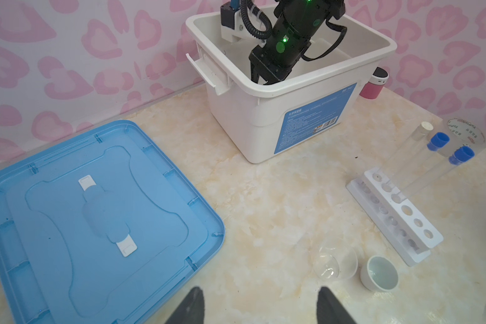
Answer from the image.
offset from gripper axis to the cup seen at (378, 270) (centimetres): 17.8 to the right, then 16.4 down
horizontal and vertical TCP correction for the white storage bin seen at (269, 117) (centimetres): 2.1 to the right, then 2.1 up
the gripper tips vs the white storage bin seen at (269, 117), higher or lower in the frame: lower
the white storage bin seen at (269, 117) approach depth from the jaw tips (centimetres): 26.0
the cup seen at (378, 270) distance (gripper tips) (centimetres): 28.7
